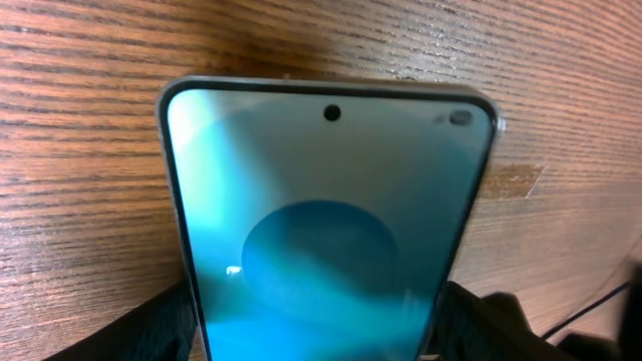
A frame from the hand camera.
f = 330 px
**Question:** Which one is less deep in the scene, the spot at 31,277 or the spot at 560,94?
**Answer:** spot at 31,277

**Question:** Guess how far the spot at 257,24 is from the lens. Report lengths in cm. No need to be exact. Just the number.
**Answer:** 7

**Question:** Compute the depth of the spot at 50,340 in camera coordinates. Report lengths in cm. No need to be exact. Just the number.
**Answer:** 9

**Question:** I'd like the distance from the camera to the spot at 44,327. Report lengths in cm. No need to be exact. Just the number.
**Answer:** 8

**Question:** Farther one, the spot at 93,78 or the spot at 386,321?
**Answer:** spot at 386,321

